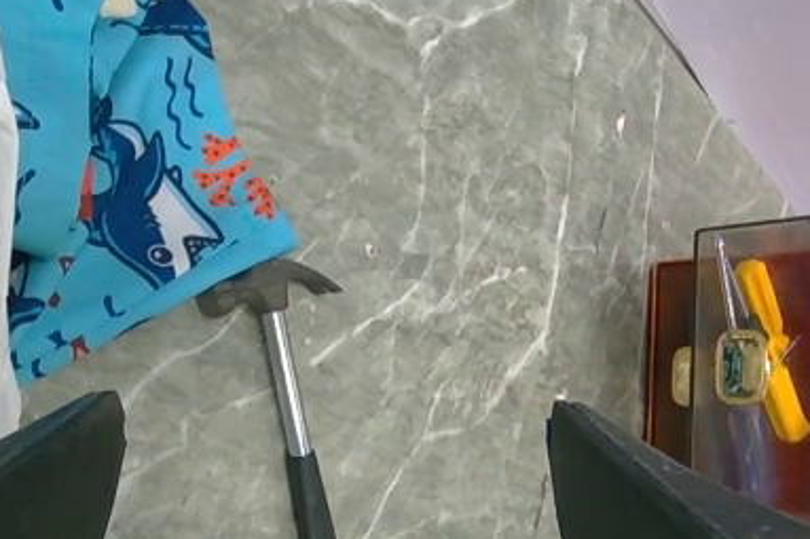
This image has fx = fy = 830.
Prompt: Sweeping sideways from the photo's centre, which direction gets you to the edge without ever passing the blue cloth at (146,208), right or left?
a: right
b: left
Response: a

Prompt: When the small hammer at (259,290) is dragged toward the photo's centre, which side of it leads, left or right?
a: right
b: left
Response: a

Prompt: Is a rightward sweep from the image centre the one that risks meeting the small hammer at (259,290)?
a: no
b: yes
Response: a

